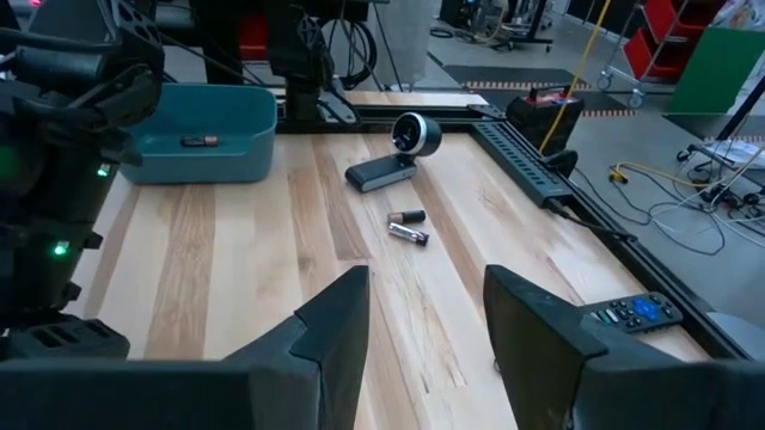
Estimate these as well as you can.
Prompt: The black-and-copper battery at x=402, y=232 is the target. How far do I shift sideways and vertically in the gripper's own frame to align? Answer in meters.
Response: 0.006 m to the right, 0.128 m down

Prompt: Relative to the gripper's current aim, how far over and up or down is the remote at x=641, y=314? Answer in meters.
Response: 0.256 m to the right, 0.183 m down

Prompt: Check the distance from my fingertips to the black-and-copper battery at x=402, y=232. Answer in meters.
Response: approx. 0.365 m

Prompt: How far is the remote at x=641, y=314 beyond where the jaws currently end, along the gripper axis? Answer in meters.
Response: approx. 0.248 m

